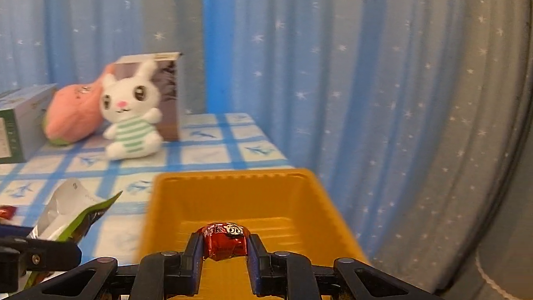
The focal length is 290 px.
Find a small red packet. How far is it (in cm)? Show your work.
Location: (224, 238)
Edges: (221, 222), (228, 258)
Size in the image = sqrt((228 - 221)**2 + (258 - 222)**2) = 37 px
Physical size ~ 1.9 cm
Distance from the camera = focal length * physical size / size in the image = 290 * 1.9 / 37 = 14.9 cm
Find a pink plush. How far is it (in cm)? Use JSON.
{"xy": [72, 117], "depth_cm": 58.7}
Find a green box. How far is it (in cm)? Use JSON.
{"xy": [3, 131], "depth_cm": 51.3}
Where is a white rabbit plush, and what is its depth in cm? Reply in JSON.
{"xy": [128, 103], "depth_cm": 52.4}
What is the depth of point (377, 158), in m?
0.87
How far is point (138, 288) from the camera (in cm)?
7.4
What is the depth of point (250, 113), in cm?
84.6
